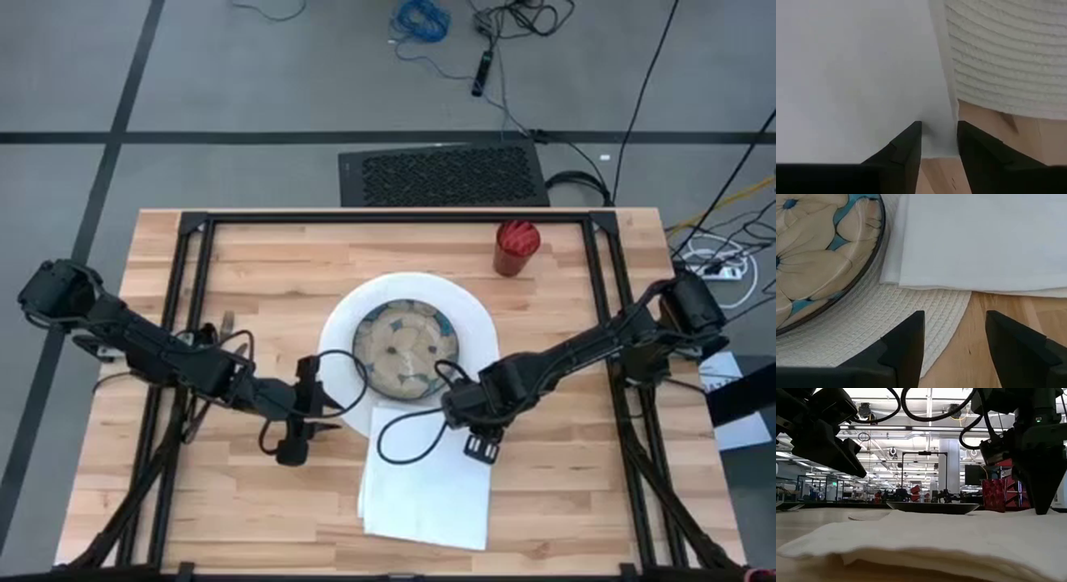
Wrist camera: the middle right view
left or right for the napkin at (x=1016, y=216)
right
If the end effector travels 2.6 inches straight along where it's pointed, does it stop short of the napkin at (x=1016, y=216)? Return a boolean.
True
